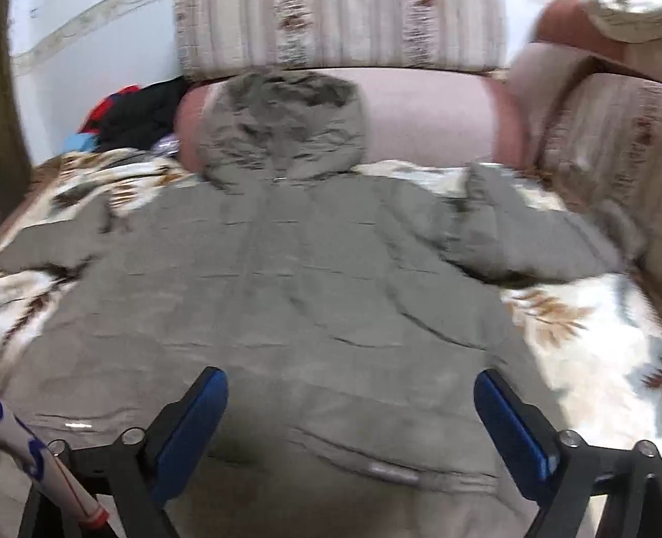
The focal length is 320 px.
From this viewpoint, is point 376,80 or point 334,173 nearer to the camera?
point 334,173

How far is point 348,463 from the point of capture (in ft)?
0.549

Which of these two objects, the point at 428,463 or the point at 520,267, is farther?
the point at 520,267

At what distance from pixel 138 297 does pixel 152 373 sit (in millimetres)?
106

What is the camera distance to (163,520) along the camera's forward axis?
42 mm

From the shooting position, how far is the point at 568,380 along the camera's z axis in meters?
0.222

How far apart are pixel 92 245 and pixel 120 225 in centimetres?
8.7

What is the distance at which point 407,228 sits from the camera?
1.239 feet

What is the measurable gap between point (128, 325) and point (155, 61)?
89.9cm

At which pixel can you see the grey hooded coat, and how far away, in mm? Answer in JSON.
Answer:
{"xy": [274, 286], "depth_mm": 307}

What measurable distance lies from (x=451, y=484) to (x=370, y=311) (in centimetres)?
16.2

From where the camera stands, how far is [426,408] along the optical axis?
19.7cm

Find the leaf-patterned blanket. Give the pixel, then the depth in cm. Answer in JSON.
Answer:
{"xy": [587, 338], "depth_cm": 25.8}

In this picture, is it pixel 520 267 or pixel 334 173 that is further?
pixel 334 173

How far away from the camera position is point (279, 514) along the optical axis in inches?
5.58

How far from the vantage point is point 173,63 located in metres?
0.720

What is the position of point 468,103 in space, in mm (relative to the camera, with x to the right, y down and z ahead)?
(293, -365, 572)

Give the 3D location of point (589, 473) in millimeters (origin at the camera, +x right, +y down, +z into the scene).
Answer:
(60, 48, 43)

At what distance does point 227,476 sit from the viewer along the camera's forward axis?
6.38 inches
